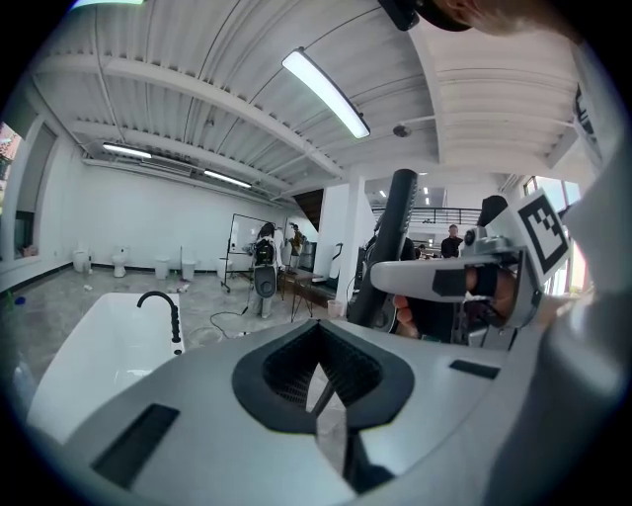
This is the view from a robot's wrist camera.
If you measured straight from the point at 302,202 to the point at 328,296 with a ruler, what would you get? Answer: 2902 millimetres.
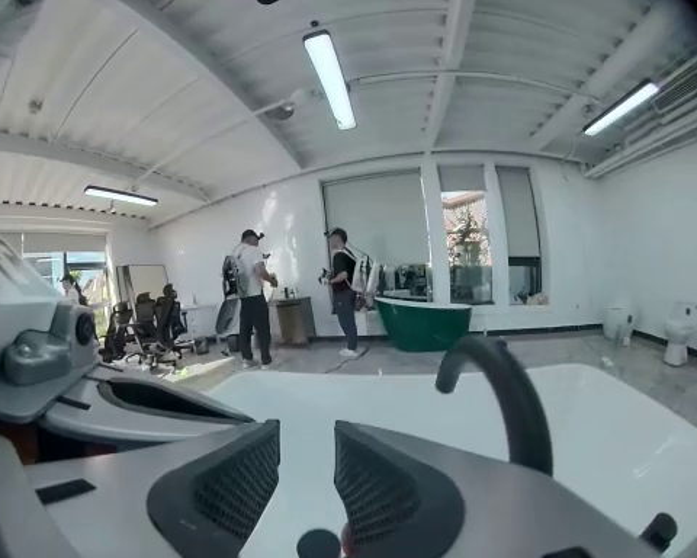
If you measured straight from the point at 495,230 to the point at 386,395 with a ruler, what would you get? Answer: 3329 millimetres.
